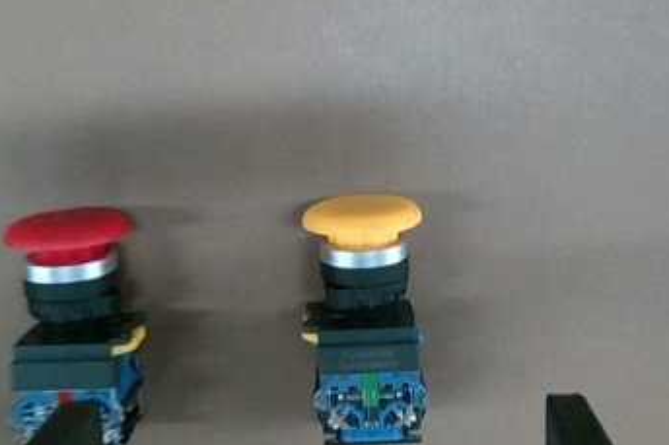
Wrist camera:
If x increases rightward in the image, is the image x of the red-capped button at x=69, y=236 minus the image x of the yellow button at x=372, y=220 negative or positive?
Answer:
negative
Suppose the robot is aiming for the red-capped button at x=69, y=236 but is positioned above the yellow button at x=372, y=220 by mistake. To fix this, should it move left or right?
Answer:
left
